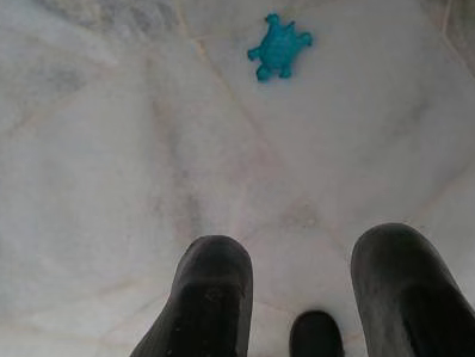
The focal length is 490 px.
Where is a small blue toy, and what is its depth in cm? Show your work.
Pixel: (282, 44)
Endpoints: (257, 77), (294, 23)
Size in pixels = √((294 - 257)² + (77 - 23)²) = 65 px
Physical size ≈ 9.0 cm
Distance from the camera = focal length × physical size / size in pixels = 490 × 9.0 / 65 = 67.8 cm
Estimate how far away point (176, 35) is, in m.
0.69
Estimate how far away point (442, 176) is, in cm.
66.9
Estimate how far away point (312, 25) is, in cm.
68.4
